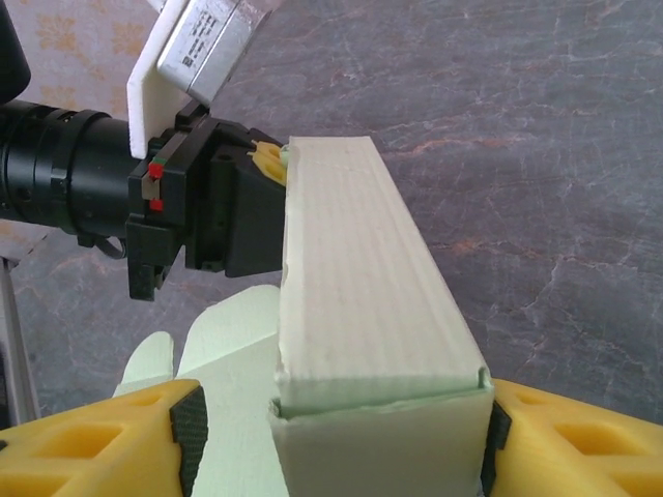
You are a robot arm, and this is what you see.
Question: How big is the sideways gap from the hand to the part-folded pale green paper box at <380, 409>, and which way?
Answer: The left/right displacement of the part-folded pale green paper box at <380, 409> relative to the tool tip is 0.8 cm right.

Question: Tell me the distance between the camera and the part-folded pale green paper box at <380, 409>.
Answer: The part-folded pale green paper box at <380, 409> is at a depth of 7.1 cm.

